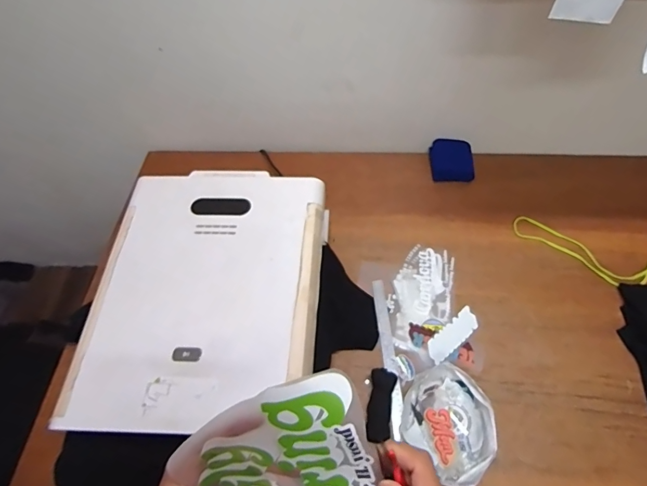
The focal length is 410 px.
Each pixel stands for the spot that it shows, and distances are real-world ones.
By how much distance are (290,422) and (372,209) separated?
2.747 feet

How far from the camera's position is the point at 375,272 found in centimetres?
94.7

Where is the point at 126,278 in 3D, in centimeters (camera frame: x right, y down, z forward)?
(-36.3, 6.6, 78.2)

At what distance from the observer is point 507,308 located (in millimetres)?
880

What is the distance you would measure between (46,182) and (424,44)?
146.3 cm

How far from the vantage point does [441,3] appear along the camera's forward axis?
0.852 metres

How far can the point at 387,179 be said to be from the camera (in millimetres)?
1106

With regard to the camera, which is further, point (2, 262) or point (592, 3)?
point (2, 262)

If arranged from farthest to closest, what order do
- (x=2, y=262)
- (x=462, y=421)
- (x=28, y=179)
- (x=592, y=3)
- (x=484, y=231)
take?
(x=2, y=262) > (x=28, y=179) > (x=484, y=231) > (x=462, y=421) > (x=592, y=3)

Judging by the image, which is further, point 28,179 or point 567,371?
point 28,179

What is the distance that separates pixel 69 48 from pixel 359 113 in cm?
87.0

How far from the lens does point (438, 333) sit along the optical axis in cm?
86.2

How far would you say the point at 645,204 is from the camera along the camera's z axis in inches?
39.02

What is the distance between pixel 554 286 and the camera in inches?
35.64

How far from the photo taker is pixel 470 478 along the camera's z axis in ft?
2.278

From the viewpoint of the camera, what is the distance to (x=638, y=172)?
3.381ft

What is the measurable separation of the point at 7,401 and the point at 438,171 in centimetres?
188.9

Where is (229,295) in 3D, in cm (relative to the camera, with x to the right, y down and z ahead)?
(-16.7, 9.3, 74.6)

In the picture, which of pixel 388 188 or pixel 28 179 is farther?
pixel 28 179

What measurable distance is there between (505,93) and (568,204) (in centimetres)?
32.1

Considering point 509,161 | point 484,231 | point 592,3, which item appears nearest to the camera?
point 592,3

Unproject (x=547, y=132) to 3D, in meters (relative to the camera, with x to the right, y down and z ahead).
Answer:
(0.587, -0.289, 1.046)

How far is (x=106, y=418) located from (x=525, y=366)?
0.756 metres
